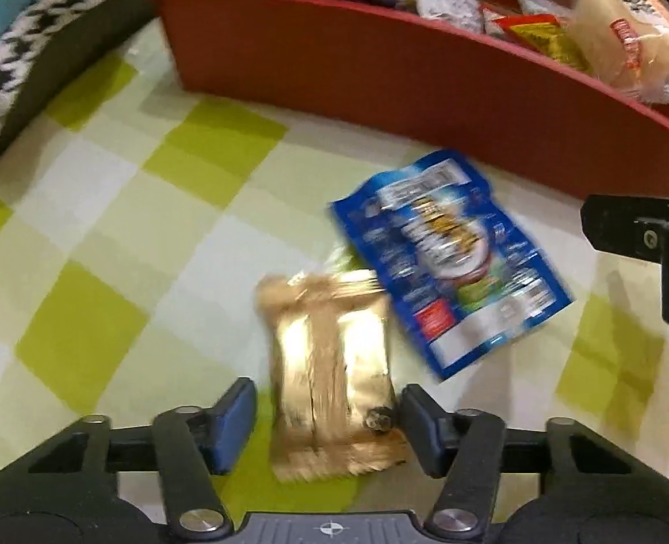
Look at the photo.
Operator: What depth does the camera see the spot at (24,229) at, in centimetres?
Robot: Approx. 17.9 cm.
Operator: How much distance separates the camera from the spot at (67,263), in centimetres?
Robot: Approx. 17.4 cm.
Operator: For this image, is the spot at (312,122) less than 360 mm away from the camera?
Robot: Yep.
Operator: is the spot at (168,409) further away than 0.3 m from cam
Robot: Nope.
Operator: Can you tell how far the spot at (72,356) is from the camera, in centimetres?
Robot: Approx. 16.0 cm.
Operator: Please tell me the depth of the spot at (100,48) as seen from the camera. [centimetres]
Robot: Approx. 21.3 cm.
